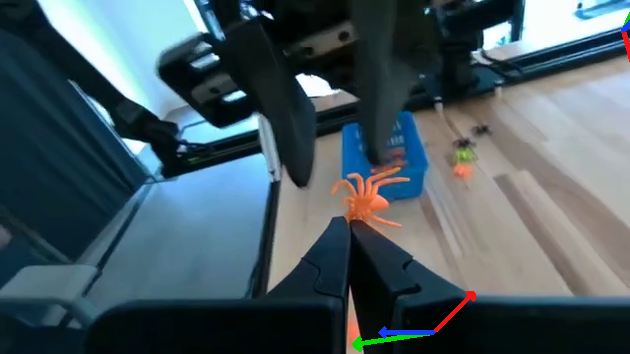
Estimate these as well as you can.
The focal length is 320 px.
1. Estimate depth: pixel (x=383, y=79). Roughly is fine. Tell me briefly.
Measured from the camera, pixel (x=383, y=79) is 13 cm away.
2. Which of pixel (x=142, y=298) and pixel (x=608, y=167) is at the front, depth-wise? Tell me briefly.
Looking at pixel (x=142, y=298) and pixel (x=608, y=167), the camera sits closer to pixel (x=608, y=167).
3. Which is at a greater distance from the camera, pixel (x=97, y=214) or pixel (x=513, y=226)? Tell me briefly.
Between pixel (x=97, y=214) and pixel (x=513, y=226), the object deeper in the scene is pixel (x=97, y=214).
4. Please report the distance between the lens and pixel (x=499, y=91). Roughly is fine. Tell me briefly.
Seen from the camera, pixel (x=499, y=91) lies at a depth of 57 cm.
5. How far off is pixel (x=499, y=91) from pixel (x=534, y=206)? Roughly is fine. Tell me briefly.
Taking depth into account, pixel (x=534, y=206) and pixel (x=499, y=91) are 28 cm apart.
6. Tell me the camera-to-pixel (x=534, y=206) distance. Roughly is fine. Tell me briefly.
From where the picture was taken, pixel (x=534, y=206) is about 38 cm away.
